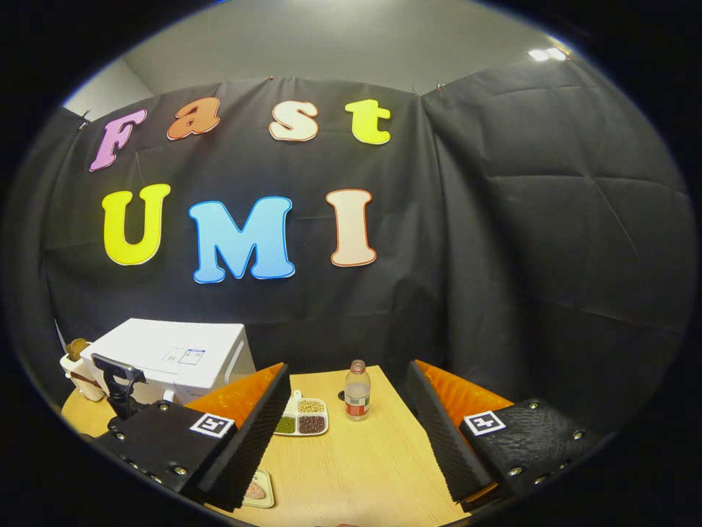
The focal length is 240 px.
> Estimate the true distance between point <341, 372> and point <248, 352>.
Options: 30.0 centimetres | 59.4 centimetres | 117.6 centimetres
30.0 centimetres
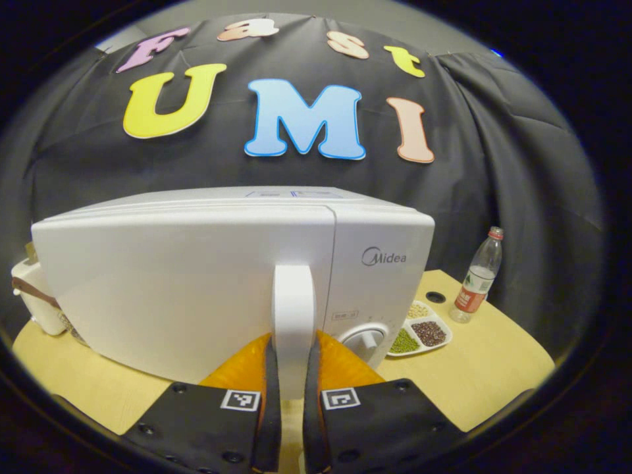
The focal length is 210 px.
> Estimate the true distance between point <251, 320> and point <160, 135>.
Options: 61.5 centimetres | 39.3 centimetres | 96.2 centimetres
61.5 centimetres
